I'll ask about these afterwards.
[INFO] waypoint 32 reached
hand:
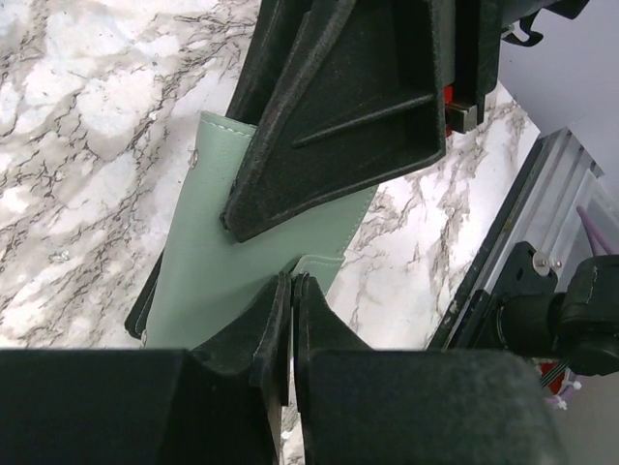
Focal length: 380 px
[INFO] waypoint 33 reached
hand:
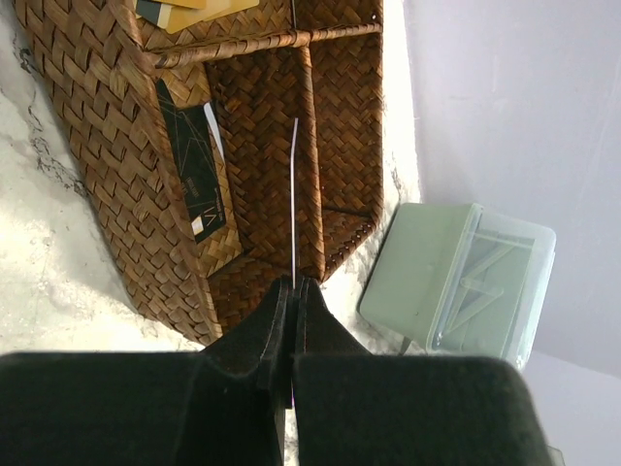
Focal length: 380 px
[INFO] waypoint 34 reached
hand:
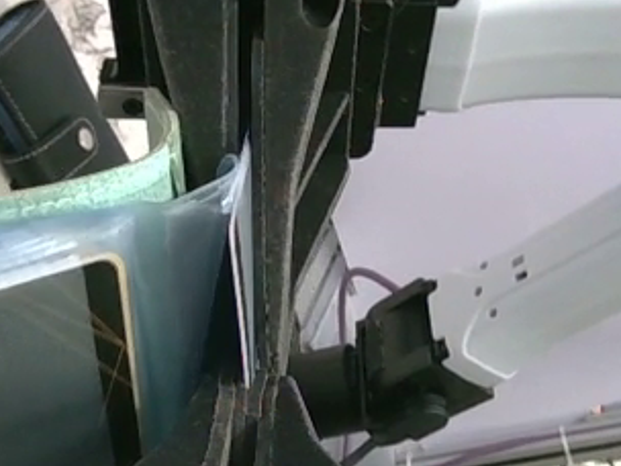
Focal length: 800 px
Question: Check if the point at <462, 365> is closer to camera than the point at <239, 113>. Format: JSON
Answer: {"result": false}

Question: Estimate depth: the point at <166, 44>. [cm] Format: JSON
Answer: {"result_cm": 16.8}

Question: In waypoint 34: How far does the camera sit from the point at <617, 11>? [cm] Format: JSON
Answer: {"result_cm": 29.9}

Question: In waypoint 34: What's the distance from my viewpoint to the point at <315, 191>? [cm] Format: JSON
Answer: {"result_cm": 21.2}

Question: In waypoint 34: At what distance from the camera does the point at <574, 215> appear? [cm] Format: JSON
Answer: {"result_cm": 45.5}

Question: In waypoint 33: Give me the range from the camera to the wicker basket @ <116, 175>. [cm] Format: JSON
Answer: {"result_cm": 16.7}

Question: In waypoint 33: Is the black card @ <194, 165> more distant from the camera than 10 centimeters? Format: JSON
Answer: {"result": true}

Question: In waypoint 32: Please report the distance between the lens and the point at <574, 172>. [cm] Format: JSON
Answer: {"result_cm": 51.8}

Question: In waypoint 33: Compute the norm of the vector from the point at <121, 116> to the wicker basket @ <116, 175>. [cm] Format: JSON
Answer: {"result_cm": 3.3}

